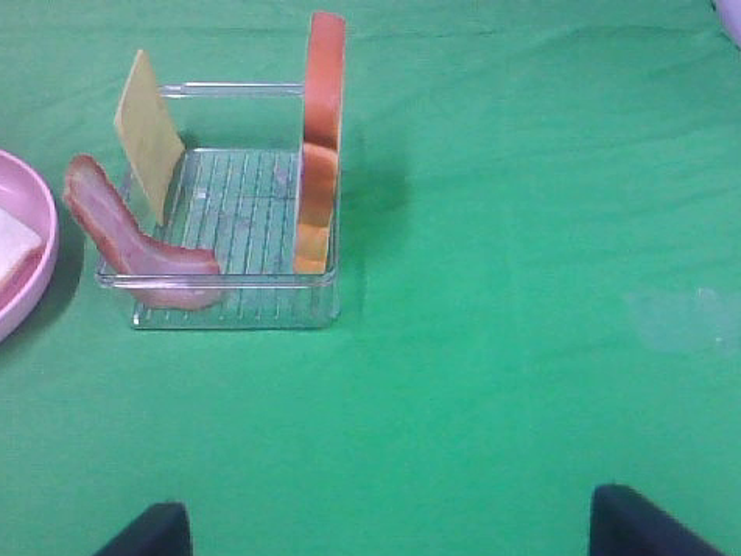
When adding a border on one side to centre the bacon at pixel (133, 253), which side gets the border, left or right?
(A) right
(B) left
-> (B)
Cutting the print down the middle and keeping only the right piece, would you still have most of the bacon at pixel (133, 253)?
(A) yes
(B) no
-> (B)
